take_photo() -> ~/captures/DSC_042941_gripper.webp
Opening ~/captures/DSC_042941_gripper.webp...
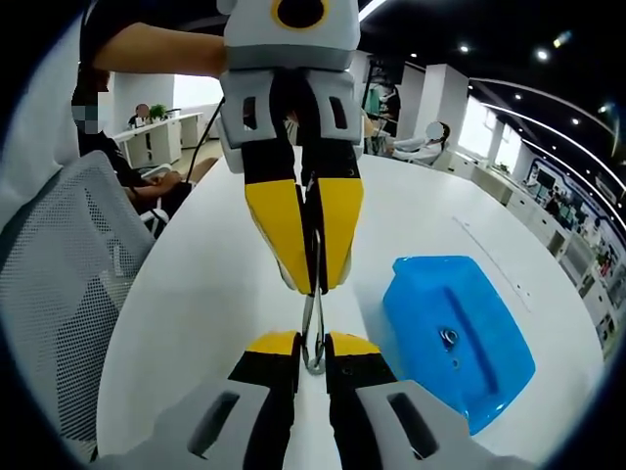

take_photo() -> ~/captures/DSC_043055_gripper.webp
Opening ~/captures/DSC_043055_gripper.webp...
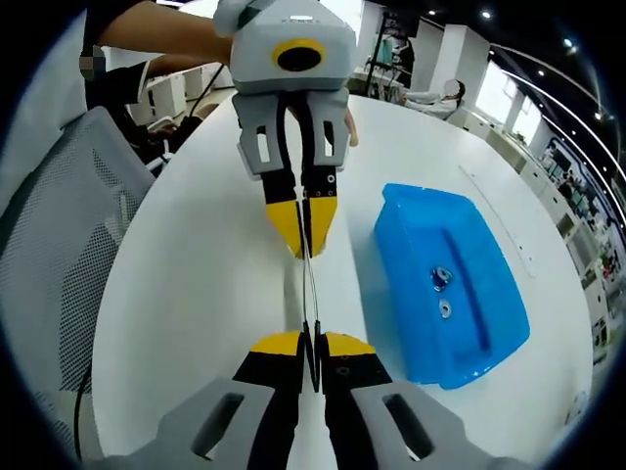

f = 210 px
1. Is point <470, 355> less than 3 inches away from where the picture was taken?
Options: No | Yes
No
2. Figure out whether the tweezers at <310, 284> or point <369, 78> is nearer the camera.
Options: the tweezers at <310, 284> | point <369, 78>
the tweezers at <310, 284>
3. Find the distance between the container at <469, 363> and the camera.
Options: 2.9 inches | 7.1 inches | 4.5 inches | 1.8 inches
4.5 inches
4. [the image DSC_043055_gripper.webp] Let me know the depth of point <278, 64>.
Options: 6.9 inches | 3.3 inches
3.3 inches
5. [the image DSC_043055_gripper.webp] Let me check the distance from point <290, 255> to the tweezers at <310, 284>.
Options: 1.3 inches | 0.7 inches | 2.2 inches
1.3 inches
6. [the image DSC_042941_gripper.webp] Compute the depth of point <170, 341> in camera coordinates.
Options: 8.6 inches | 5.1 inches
5.1 inches
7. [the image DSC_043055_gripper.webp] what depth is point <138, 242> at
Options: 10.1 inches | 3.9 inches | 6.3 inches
6.3 inches
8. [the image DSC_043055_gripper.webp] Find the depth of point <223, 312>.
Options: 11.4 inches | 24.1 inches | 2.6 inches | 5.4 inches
5.4 inches
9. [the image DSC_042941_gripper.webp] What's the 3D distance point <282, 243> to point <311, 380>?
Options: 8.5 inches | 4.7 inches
4.7 inches
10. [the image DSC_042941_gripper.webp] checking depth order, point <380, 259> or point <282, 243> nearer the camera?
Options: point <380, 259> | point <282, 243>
point <282, 243>
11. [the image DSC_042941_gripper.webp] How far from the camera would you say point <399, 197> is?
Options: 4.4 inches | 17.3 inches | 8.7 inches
17.3 inches
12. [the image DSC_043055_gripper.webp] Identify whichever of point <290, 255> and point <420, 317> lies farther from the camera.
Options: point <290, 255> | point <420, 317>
point <290, 255>
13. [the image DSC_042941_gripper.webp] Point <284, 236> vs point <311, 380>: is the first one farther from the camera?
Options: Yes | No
No
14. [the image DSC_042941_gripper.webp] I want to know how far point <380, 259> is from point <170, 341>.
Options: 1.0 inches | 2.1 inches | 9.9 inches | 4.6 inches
9.9 inches
